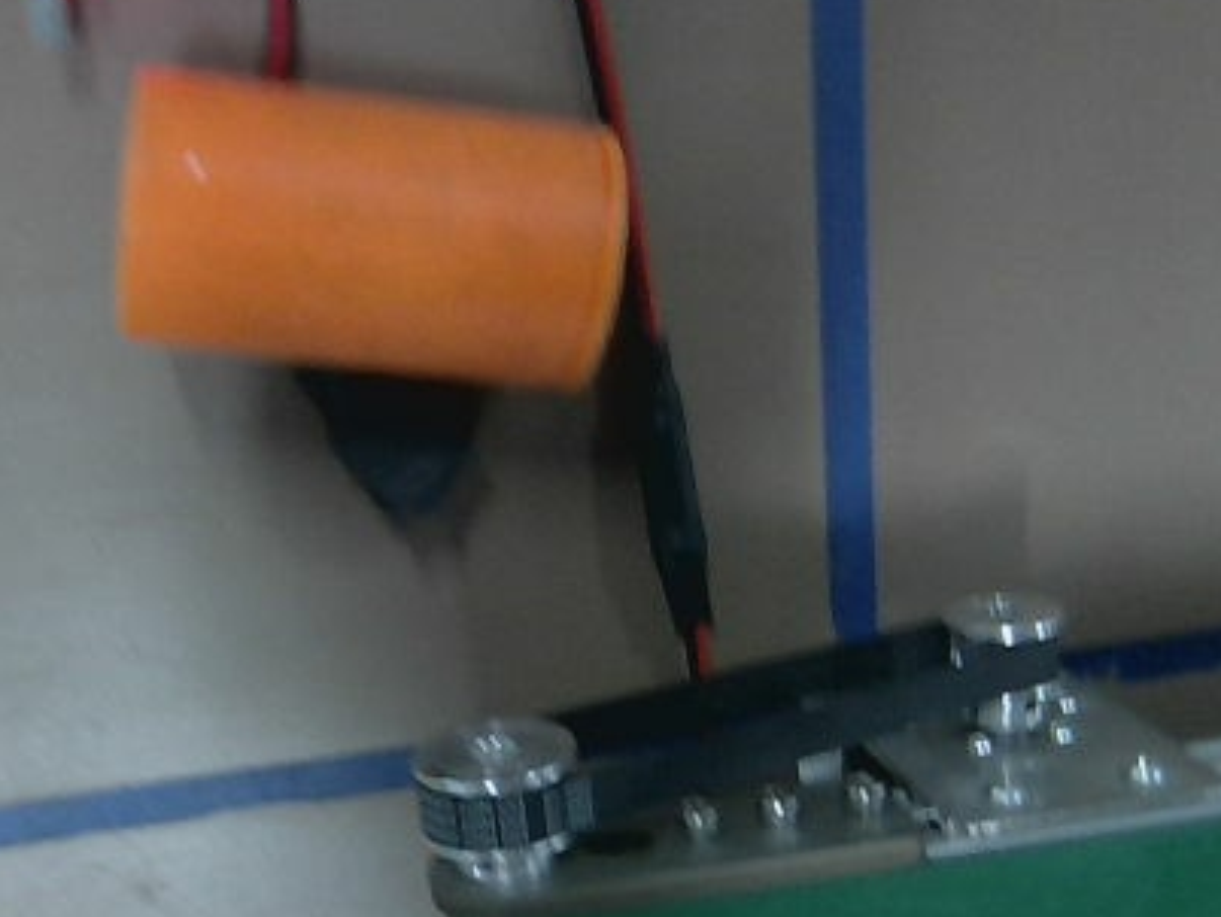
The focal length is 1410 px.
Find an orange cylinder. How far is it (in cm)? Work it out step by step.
Position in the image: (308, 226)
Opposite edges: (122, 201), (622, 267)
Span in pixels = sqrt((622 - 122)**2 + (267 - 201)**2) = 504 px
Actual span ~ 8.0 cm
Depth = focal length * actual span / span in pixels = 1410 * 8.0 / 504 = 22.4 cm
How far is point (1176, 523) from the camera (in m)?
0.297
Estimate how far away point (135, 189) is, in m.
0.219
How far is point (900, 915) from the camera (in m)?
0.240
